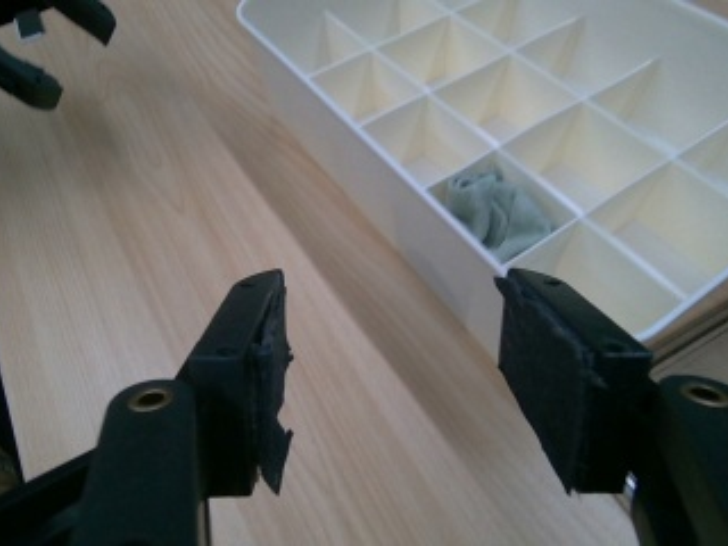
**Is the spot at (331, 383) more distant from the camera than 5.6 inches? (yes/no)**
yes

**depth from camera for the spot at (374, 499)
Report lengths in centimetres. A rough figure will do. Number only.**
22

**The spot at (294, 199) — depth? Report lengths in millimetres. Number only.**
314

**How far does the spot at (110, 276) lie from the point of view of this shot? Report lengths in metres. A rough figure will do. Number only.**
0.29

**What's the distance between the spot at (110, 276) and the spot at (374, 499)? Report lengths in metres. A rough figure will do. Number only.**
0.20

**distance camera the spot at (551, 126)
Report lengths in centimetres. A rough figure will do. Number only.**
28

